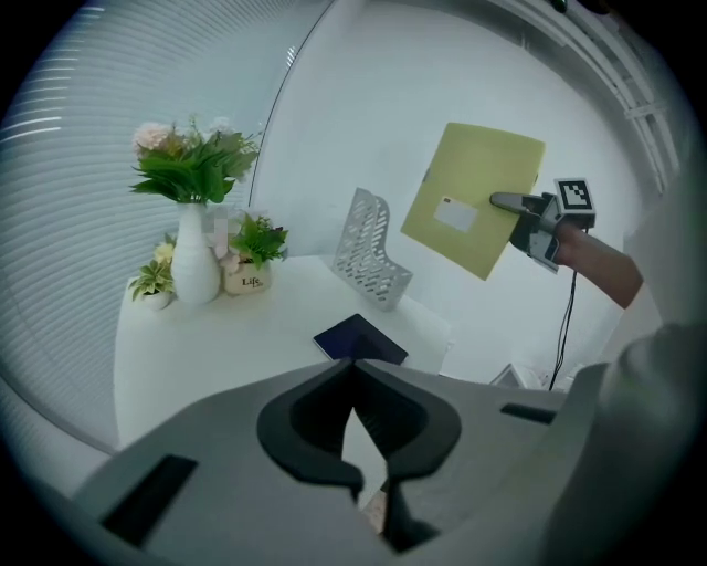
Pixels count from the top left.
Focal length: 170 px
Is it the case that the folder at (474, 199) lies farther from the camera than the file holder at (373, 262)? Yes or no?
no
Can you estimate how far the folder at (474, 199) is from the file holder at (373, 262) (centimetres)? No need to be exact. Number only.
31
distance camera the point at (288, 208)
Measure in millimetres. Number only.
899
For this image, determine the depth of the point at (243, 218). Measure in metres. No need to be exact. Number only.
0.28
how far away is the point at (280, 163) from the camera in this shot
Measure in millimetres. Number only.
729
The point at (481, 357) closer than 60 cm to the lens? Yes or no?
no
